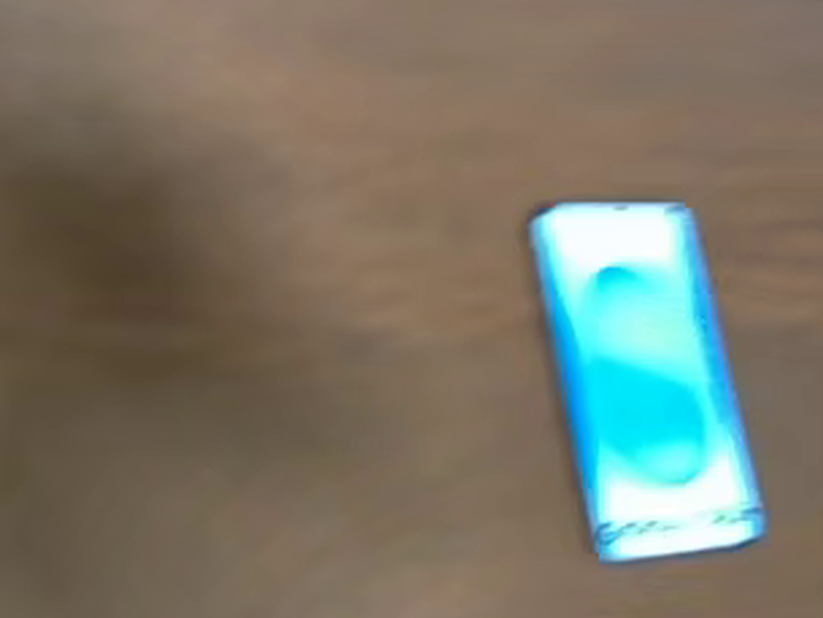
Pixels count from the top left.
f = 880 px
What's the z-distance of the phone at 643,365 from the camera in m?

0.372 meters

